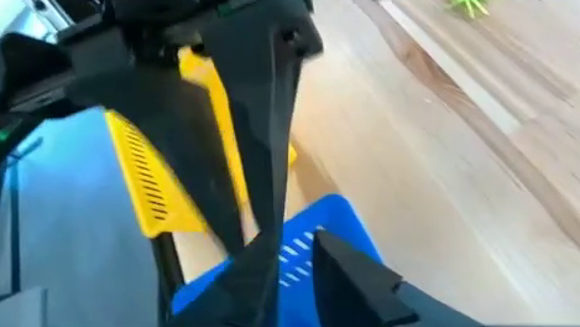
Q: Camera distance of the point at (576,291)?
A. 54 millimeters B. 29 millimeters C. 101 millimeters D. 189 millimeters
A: D. 189 millimeters
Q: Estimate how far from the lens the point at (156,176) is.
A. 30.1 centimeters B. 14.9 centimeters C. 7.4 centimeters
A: A. 30.1 centimeters
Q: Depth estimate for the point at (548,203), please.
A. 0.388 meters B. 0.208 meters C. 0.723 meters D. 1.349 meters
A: B. 0.208 meters
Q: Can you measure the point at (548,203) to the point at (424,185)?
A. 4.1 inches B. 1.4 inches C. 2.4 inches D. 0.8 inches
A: C. 2.4 inches
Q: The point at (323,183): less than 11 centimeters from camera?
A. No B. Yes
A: A. No
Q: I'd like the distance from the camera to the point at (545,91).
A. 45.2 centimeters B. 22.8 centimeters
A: B. 22.8 centimeters
